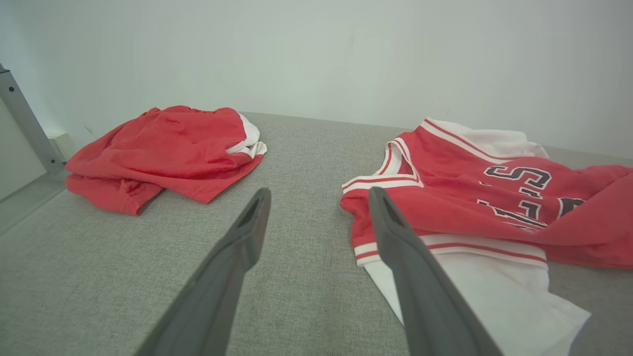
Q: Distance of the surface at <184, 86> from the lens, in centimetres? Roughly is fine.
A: 63 centimetres
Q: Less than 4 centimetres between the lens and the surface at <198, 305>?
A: no
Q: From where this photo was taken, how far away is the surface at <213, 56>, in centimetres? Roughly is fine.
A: 59 centimetres
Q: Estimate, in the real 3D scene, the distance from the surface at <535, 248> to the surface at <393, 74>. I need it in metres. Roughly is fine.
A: 0.50 metres
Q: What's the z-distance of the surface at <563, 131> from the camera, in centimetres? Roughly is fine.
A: 60 centimetres
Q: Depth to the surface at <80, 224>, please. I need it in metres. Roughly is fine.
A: 0.23 metres
